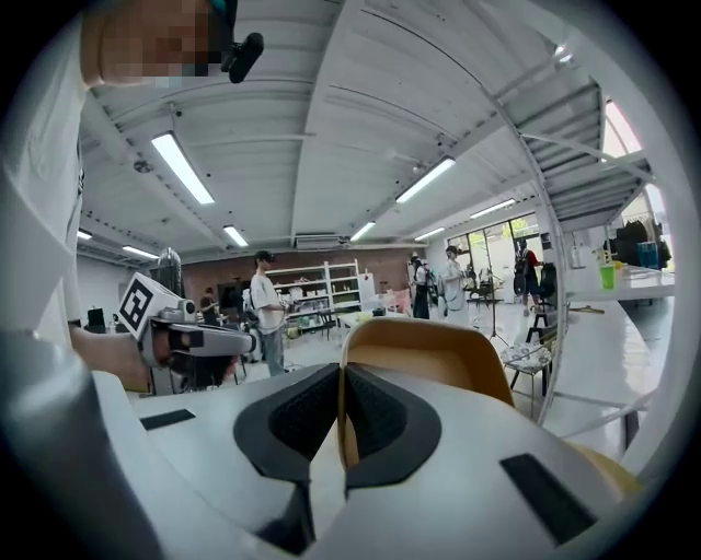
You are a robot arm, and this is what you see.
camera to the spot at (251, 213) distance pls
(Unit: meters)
3.01 meters
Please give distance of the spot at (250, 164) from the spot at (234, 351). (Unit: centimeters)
260 centimeters
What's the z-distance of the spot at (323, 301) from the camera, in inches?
193 inches
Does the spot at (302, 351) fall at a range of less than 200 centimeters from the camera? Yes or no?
no
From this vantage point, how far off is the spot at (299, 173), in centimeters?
195 centimeters
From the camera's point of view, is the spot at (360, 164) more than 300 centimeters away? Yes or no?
no
